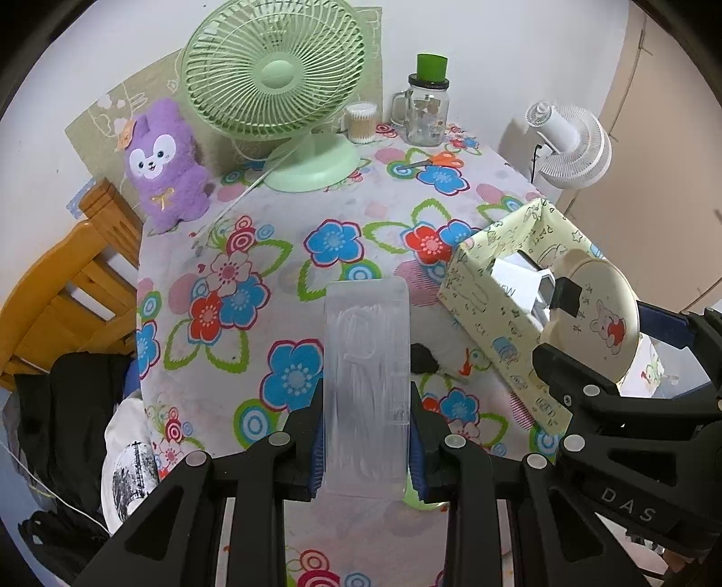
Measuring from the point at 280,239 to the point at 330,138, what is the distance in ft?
0.80

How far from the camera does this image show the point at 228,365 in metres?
0.28

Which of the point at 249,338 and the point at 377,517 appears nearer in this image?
the point at 377,517

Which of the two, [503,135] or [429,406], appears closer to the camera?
[429,406]

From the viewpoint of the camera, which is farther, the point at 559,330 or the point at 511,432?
the point at 511,432

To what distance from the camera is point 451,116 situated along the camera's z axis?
55.6cm

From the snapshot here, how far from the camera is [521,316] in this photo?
0.19 metres

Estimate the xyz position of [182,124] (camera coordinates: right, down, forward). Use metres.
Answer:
(-0.285, -0.299, 0.286)

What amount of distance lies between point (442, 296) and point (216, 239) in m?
0.33

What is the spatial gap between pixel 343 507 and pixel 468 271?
247mm

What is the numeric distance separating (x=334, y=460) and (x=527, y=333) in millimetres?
179

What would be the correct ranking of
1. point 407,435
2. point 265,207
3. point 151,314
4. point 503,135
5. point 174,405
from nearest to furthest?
point 407,435
point 174,405
point 151,314
point 265,207
point 503,135

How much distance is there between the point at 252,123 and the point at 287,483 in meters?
0.34

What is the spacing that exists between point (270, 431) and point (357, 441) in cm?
20.5

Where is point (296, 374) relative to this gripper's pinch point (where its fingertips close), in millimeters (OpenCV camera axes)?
(-70, 26, 148)

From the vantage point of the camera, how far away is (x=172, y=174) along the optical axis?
312mm

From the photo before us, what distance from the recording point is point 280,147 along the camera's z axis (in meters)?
0.43

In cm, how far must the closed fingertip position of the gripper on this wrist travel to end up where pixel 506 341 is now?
15.9

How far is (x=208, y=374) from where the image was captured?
28.0 centimetres

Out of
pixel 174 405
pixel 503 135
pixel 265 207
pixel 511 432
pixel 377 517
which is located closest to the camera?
pixel 377 517

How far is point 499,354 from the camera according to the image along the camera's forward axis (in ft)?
0.80

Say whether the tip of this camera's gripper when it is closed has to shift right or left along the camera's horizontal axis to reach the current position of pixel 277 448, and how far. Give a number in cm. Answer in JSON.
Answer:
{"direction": "left", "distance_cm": 2.5}

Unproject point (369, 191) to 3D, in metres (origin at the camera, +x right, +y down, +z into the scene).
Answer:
(0.008, -0.188, 0.394)

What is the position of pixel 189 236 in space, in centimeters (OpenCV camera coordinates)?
(-28.7, -13.0, 37.7)

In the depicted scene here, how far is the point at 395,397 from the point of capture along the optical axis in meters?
0.09

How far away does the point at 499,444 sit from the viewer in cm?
23.7

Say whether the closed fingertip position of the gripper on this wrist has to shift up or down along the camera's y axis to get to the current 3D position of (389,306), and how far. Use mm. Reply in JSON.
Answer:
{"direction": "up", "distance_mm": 38}
